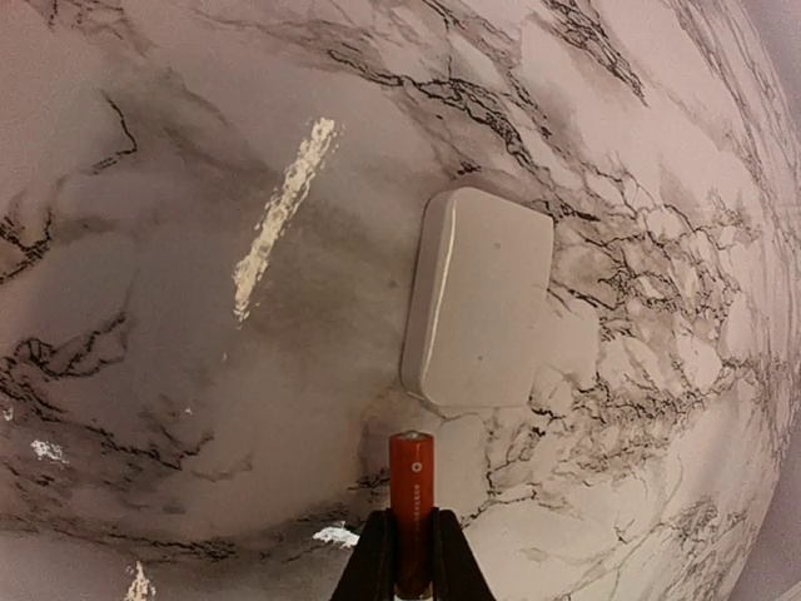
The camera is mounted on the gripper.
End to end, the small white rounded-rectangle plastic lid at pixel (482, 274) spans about 5.3 centimeters.
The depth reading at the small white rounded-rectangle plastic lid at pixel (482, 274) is 10.3 centimeters.
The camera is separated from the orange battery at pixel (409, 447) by 8.5 centimeters.
